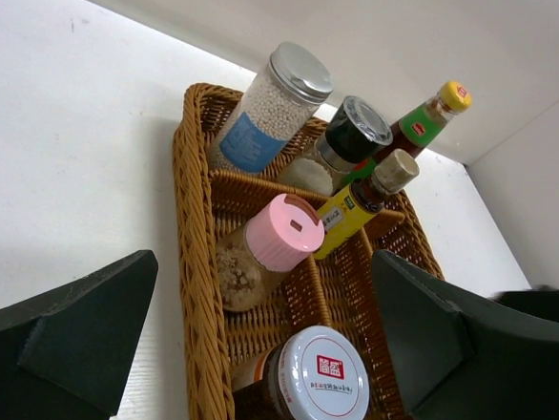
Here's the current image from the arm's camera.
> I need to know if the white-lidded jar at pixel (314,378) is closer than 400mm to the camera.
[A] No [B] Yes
B
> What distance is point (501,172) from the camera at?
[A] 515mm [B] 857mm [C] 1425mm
B
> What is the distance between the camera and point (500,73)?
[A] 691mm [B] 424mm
A
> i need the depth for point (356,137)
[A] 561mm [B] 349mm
B
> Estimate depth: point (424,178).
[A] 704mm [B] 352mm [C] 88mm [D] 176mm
A
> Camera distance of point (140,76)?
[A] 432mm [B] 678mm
A
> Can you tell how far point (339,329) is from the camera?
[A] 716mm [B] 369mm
B
